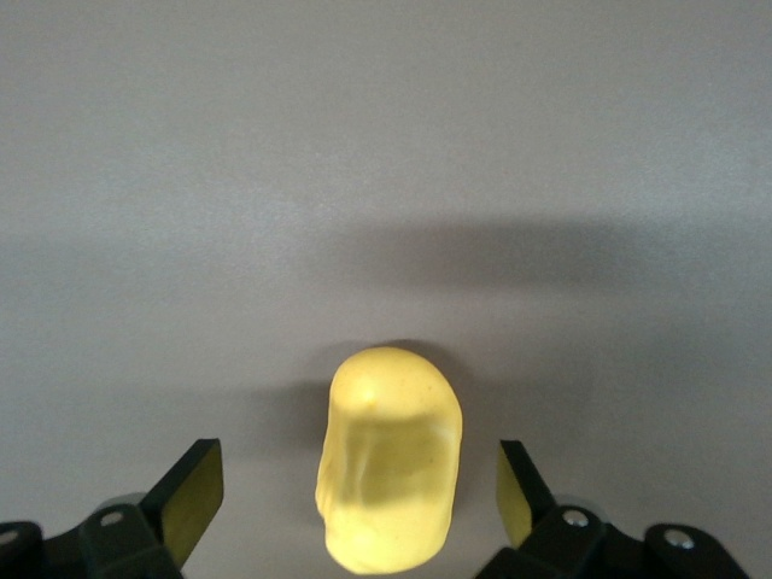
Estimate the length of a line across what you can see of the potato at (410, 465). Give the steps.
Actual size ≈ 5.1 cm
Opposite edges: (323, 453), (458, 472)
Size in the image = √((458 - 323)² + (472 - 453)²) = 136 px
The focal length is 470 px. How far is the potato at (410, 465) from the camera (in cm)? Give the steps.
Distance = focal length · actual size / size in the image = 470 · 5.1 / 136 = 17.6 cm
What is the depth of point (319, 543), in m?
0.218
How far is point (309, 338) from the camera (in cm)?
20.7
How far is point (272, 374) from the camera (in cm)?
20.9
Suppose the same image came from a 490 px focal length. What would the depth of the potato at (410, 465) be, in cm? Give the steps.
Distance = focal length · actual size / size in the image = 490 · 5.1 / 136 = 18.4 cm
